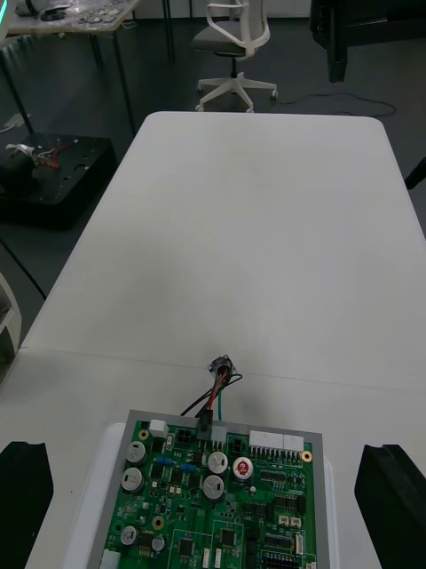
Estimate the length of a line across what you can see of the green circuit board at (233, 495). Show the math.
Physical span ≈ 17.3 cm
Opposite edges: (118, 495), (313, 495)
Span in the image = 313 - 118 = 195 px
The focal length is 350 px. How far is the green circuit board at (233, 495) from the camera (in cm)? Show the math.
Distance = focal length · physical span / span in the image = 350 · 17.3 / 195 = 31.1 cm
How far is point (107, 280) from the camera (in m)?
0.677
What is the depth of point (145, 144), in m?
1.014
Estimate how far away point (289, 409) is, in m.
0.502
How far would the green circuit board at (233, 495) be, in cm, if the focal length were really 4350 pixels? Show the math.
Distance = focal length · physical span / span in the image = 4350 · 17.3 / 195 = 385.9 cm
